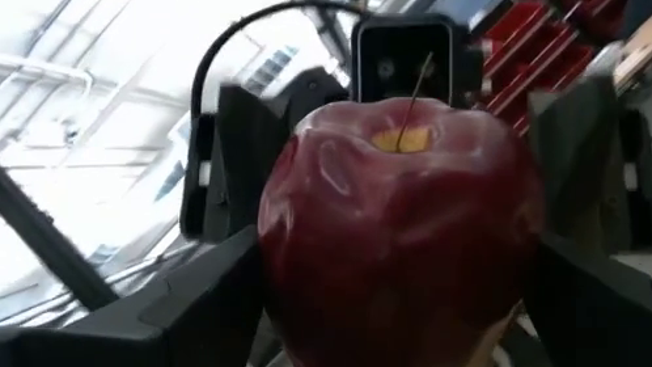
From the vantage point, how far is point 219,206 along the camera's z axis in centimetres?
15.9

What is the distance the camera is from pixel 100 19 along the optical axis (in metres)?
2.579

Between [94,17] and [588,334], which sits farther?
[94,17]

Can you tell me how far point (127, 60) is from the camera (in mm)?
2988

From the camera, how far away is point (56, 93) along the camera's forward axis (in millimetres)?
2777

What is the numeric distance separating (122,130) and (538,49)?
3870 mm

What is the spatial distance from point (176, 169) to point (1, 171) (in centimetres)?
392.5

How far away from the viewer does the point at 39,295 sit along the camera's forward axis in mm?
4089

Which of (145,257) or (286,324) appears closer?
(286,324)

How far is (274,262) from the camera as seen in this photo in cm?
9.0

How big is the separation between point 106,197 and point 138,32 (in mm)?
1784

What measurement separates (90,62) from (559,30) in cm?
398.2

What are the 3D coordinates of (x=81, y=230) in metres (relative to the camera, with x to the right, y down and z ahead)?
(-2.289, 0.434, 4.082)

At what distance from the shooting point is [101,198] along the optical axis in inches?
156.30

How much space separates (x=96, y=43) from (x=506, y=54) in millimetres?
3482

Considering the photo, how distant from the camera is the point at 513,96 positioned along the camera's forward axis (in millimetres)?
3986

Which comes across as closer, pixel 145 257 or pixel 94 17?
pixel 94 17

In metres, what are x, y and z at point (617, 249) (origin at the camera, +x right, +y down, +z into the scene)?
(0.094, 0.021, 0.132)

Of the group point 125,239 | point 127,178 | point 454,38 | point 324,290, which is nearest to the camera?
point 324,290

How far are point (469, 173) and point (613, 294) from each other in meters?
0.031

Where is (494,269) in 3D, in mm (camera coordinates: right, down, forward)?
(33, 17, 82)

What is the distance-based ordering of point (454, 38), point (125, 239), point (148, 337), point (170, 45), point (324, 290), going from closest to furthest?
point (148, 337)
point (324, 290)
point (454, 38)
point (170, 45)
point (125, 239)

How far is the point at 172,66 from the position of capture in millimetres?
3348
